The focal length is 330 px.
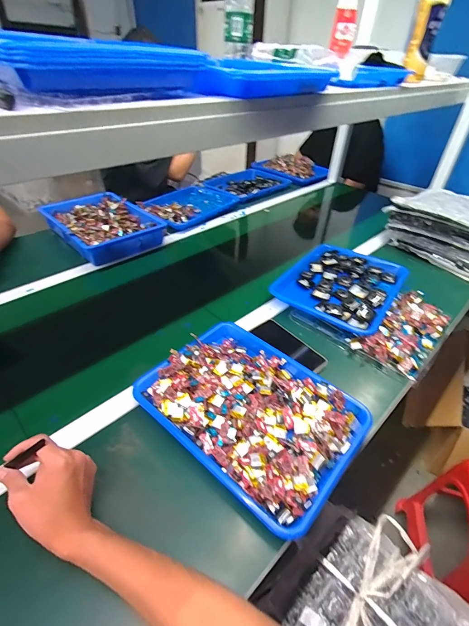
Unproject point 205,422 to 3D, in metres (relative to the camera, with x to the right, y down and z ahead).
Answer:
(-0.045, 0.169, 0.503)

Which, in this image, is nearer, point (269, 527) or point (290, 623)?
point (269, 527)

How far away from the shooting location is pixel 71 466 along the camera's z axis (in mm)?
379

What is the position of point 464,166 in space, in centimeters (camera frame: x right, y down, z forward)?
(100.4, -64.0, 143.1)

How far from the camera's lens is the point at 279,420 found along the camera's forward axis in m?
0.523

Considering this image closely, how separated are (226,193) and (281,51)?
0.642 m

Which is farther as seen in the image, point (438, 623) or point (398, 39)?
point (398, 39)

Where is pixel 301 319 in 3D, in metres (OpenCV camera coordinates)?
(0.149, 0.014, 0.726)

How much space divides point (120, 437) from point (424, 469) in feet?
3.880

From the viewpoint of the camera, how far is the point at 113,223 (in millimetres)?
963

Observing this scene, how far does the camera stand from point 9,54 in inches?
11.87

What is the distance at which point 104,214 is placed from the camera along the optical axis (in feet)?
3.274

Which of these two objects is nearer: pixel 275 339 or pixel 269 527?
pixel 269 527

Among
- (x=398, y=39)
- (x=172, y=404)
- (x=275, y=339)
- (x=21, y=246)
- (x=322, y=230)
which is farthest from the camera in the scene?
(x=322, y=230)

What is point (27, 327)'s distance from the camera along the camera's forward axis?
0.704 meters

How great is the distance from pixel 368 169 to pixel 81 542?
5.618 ft

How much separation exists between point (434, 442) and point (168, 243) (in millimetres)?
1192

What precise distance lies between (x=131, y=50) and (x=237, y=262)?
1790 mm

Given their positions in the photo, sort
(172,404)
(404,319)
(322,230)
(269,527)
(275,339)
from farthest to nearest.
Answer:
(322,230) → (275,339) → (404,319) → (172,404) → (269,527)

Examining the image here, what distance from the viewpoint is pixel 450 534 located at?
1.017 metres

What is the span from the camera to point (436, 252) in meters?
0.922

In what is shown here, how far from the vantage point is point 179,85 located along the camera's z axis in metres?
0.432

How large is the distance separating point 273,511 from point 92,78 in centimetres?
55.2
